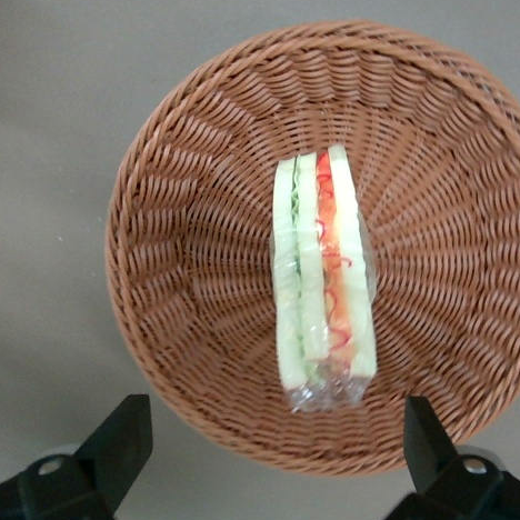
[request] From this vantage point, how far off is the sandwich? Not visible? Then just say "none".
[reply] 22.3 cm
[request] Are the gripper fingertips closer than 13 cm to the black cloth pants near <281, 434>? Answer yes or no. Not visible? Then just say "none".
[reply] none
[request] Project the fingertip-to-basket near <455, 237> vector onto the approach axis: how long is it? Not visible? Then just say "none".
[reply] 14.7 cm
